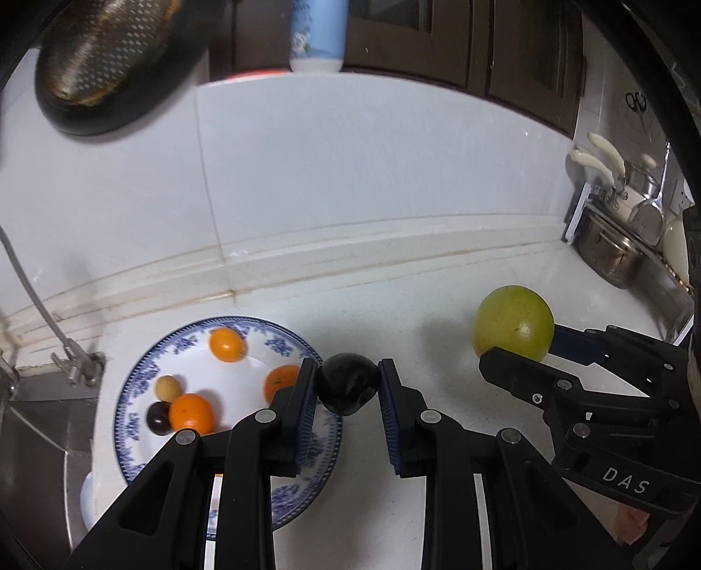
Question: Ignore everything else; how wide is the small dark fruit near (346,380)? Give it in m. Use a full sentence.
Answer: The width of the small dark fruit near (346,380) is 0.027 m.

Question: Which is the closer of the two, the blue-patterned plate or the small dark fruit near (346,380)? Use a full sentence.
Answer: When the blue-patterned plate and the small dark fruit near (346,380) are compared by distance to the camera, the closer is the small dark fruit.

Question: what is distance between the blue-patterned plate near (232,388) and the small dark fruit near (346,380)
Give it in m. Use a full sentence.
Answer: Measured point to point, the blue-patterned plate near (232,388) and the small dark fruit near (346,380) are 0.167 m apart.

